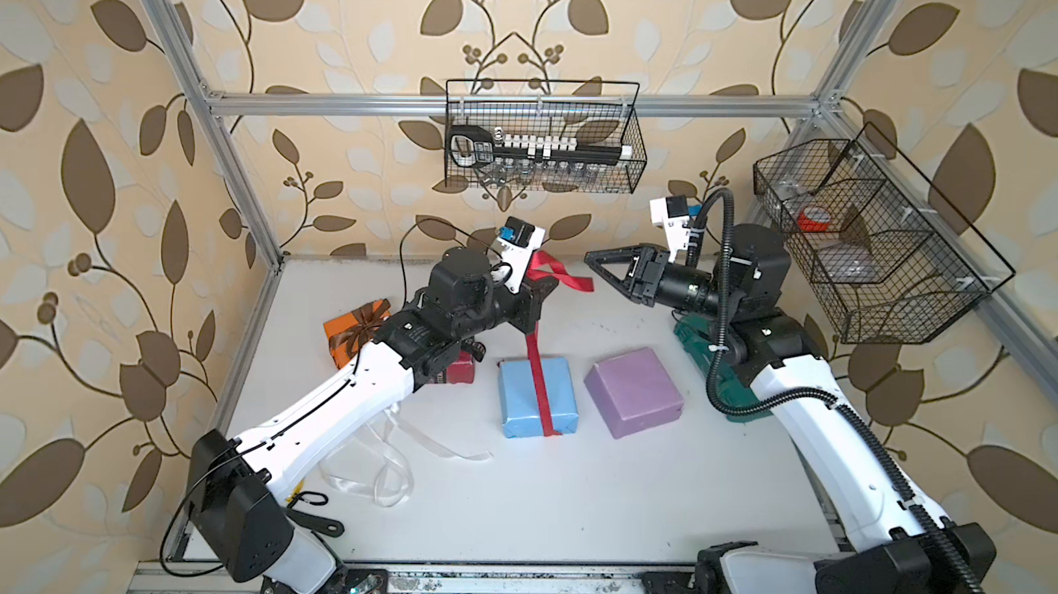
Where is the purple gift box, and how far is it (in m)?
(632, 391), 0.899 m
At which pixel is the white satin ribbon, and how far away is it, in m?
(392, 480), 0.870 m
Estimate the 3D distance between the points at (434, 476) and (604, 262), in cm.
49.8
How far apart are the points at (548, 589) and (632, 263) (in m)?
0.535
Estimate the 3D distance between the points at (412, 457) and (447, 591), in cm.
23.2
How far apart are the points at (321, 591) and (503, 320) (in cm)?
43.8
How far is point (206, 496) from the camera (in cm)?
43.9
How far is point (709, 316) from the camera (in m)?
0.590
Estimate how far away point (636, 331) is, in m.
1.085
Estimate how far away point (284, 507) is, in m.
0.844
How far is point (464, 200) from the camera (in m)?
1.128
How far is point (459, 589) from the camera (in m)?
0.766
